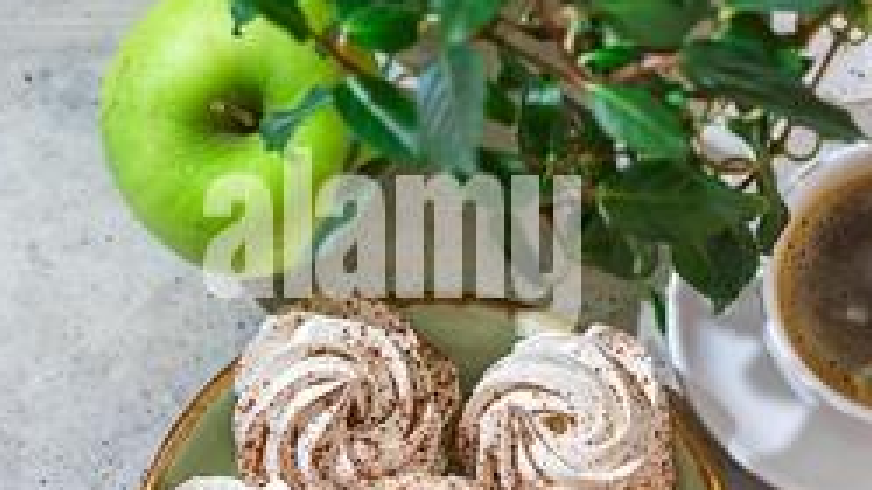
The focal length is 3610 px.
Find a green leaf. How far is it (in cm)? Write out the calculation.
Position in the image: (761, 85)
Edge pixels: (684, 50), (859, 134)
Apparent size = sqrt((859 - 684)^2 + (134 - 50)^2) = 194 px
Actual size: about 4.4 cm
Distance from the camera = focal length * actual size / apparent size = 3610 * 4.4 / 194 = 81.9 cm
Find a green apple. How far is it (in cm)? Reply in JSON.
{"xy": [215, 127], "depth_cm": 102.2}
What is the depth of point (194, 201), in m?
1.024
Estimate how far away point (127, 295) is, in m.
1.088
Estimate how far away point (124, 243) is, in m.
1.090
